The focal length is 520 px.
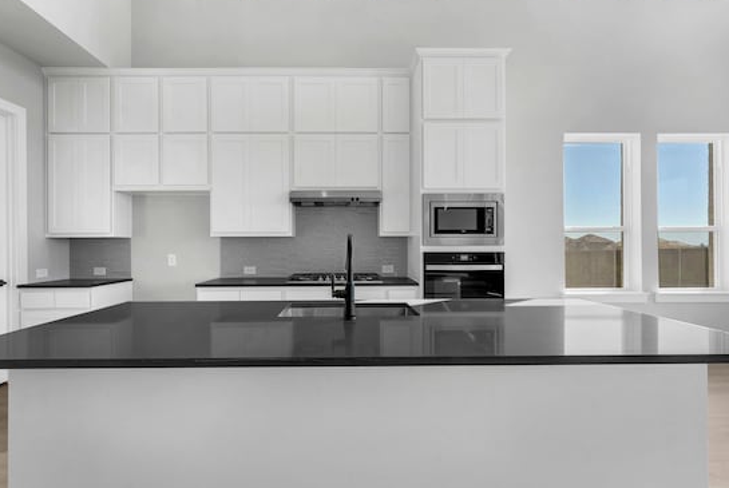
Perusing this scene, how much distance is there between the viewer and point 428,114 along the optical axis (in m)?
4.32

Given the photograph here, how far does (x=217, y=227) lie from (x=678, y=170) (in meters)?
4.64

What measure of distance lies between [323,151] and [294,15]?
1.51 m

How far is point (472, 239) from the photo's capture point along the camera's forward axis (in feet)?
14.4

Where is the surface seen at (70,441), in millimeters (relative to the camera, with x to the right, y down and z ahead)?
(-1008, 678, 1753)

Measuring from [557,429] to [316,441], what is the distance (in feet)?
2.80

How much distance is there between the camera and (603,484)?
1.89 metres

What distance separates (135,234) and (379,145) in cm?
251

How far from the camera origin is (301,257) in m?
5.09

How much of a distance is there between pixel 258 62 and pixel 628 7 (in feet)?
12.0

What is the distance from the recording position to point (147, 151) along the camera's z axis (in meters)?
4.61

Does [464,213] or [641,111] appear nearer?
[464,213]

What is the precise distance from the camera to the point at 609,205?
539 centimetres

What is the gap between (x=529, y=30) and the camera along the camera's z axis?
204 inches

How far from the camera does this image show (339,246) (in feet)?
16.7

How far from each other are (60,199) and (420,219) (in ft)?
10.5

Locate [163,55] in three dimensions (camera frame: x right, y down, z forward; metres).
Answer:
(-1.97, -1.85, 5.05)

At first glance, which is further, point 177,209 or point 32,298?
point 177,209

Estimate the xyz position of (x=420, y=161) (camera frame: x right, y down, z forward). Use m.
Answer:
(0.47, -0.70, 4.40)

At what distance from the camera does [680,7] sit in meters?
5.28

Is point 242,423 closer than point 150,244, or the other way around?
point 242,423

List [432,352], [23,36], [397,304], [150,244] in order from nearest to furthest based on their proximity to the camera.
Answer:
[432,352] < [397,304] < [23,36] < [150,244]

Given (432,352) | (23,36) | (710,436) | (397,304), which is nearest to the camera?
(432,352)
